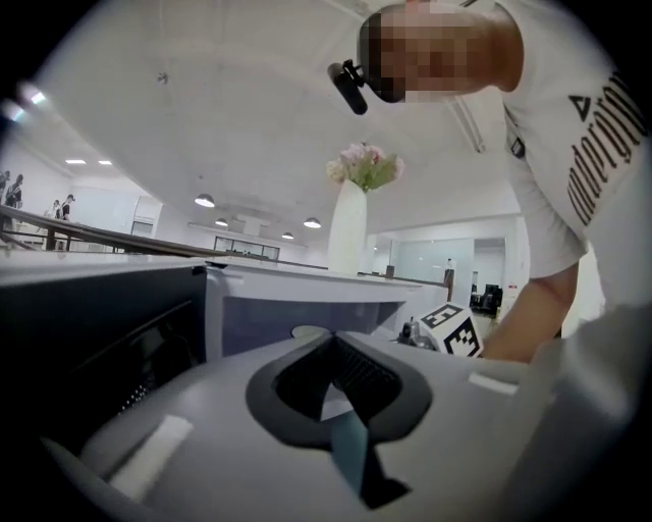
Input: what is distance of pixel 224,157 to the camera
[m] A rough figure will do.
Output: Maybe 3.1 metres.
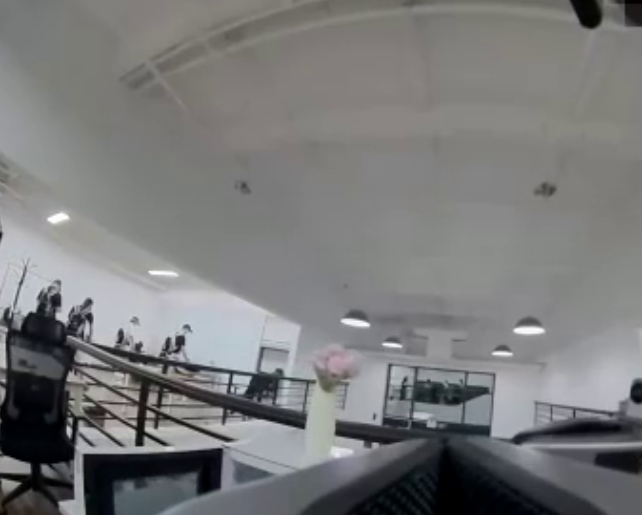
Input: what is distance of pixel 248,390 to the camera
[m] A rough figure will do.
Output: Maybe 5.0 metres.
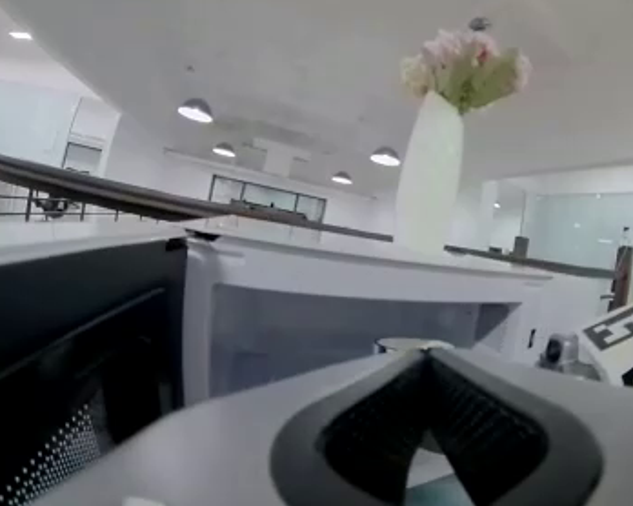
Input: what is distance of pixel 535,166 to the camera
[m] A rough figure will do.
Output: Maybe 2.5 metres.
